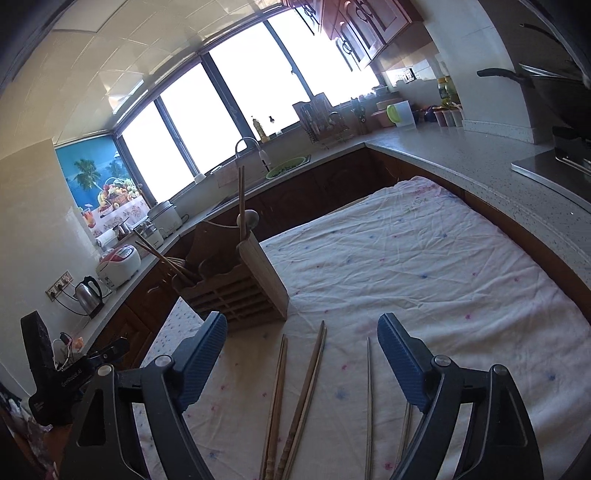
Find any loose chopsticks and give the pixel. (303, 398)
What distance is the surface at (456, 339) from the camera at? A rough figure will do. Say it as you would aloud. Seven inches
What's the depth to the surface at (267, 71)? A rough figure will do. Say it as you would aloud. Sixty inches
